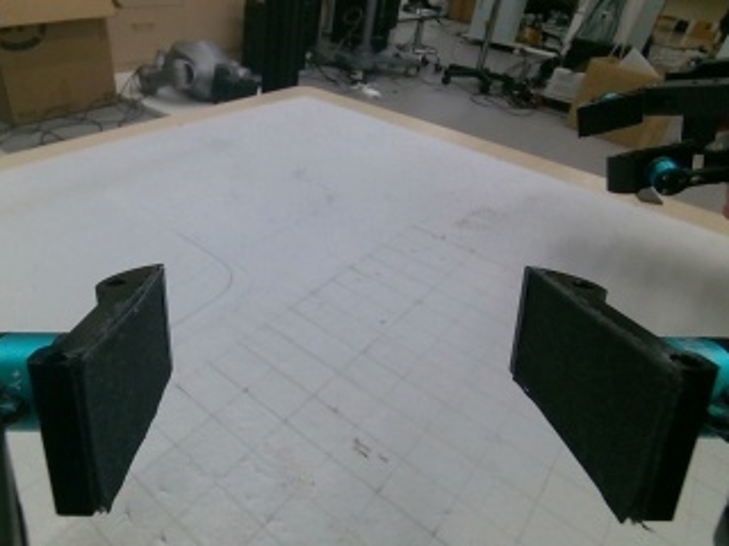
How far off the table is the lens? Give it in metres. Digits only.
0.175
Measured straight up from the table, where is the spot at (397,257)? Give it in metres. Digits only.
0.000
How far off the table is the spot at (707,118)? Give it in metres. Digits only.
0.101
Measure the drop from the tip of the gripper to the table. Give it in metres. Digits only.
0.104
